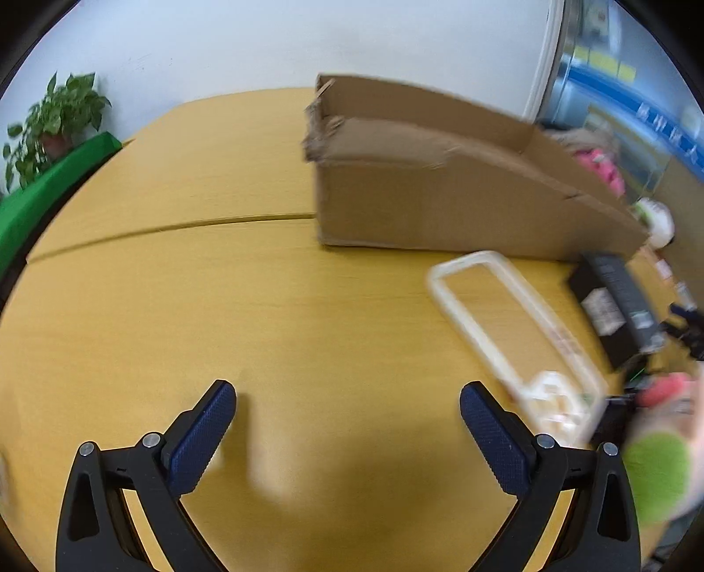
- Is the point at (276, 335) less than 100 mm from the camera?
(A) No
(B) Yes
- A
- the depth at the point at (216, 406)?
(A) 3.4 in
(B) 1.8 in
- A
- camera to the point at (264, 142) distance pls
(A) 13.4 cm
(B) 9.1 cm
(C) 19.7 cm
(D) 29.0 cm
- D
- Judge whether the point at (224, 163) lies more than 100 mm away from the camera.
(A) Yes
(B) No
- A
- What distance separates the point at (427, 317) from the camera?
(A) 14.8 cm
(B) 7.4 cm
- A
